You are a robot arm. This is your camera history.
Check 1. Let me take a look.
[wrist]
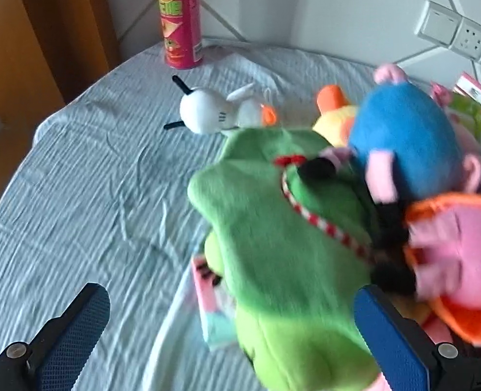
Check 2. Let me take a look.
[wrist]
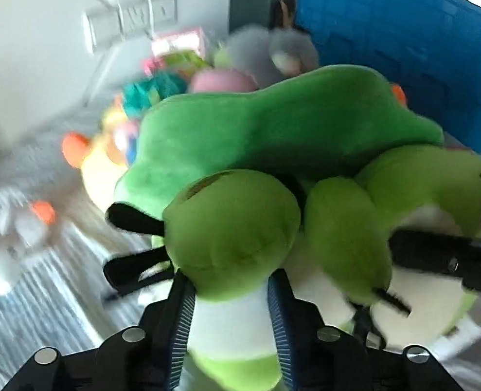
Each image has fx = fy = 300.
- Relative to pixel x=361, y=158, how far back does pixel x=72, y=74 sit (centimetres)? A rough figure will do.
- Estimated 35 centimeters.
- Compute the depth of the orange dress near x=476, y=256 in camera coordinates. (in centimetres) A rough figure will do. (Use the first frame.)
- Approximately 15 centimeters.
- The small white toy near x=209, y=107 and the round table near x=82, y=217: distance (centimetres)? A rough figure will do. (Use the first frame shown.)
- Looks like 21 centimeters.
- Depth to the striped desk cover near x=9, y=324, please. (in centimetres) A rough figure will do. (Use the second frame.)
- Roughly 22 centimeters.
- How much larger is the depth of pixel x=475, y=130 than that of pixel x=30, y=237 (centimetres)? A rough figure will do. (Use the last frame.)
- 23 centimeters behind.
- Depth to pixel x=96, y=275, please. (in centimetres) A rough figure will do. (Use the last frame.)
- Depth: 28 centimeters.
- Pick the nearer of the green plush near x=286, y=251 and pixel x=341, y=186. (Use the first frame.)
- That would be the green plush near x=286, y=251.
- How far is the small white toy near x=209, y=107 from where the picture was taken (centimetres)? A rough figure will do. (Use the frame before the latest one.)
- Roughly 37 centimeters from the viewpoint.
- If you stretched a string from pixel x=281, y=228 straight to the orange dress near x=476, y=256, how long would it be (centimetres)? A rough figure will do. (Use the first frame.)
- Estimated: 14 centimeters.
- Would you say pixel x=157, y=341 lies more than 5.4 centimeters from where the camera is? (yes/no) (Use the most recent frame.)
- yes
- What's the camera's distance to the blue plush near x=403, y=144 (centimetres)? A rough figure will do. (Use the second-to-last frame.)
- It's 19 centimeters away.
